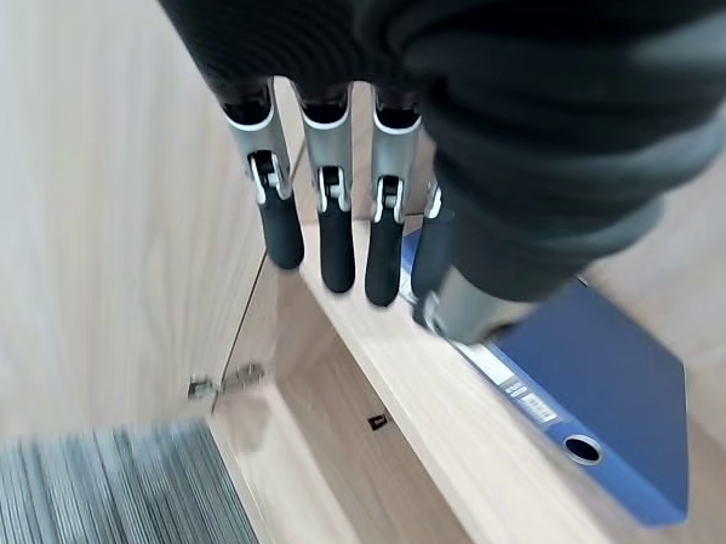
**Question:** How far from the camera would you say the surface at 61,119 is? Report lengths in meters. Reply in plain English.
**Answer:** About 0.223 metres from the camera.

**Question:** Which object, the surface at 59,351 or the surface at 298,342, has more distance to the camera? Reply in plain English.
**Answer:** The surface at 298,342 is farther.

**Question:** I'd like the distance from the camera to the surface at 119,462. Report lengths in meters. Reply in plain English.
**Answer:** The surface at 119,462 sits about 0.527 metres away.

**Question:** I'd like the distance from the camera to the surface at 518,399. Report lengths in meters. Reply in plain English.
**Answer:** 0.310 metres.

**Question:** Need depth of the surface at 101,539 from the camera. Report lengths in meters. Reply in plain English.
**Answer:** About 0.460 metres from the camera.

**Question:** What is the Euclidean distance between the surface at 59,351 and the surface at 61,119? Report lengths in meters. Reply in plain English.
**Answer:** I get 0.239 metres.

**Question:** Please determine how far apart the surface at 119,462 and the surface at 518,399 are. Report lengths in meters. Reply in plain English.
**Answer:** ~0.553 metres

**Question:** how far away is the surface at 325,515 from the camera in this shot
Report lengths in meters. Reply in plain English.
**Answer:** Approximately 0.536 metres.

